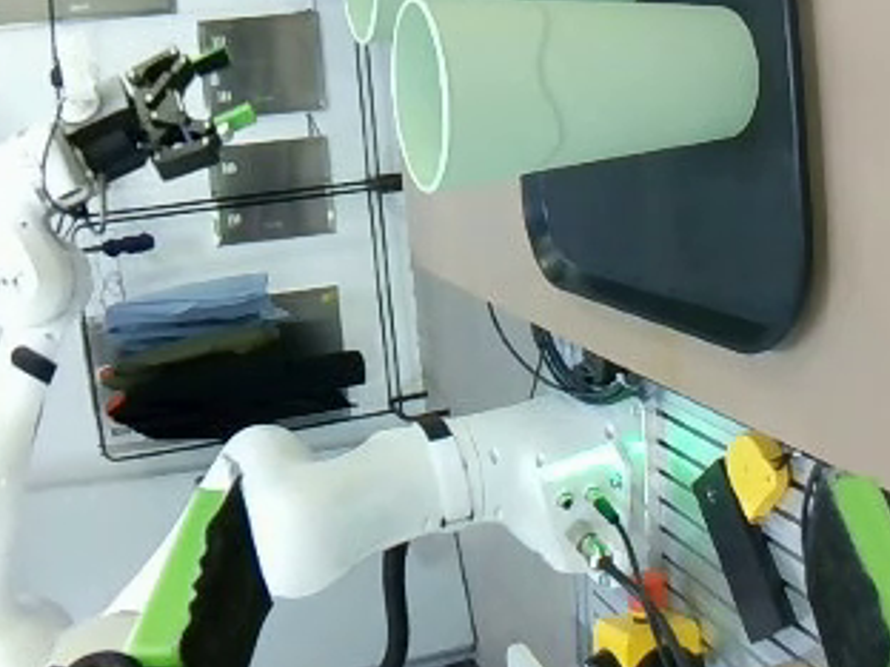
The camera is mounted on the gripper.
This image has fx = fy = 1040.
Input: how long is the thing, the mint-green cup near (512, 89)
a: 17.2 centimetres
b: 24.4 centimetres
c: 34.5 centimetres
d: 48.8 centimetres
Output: a
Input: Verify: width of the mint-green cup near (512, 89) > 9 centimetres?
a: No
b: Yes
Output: a
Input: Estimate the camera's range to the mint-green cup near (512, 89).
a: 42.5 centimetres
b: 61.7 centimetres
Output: a
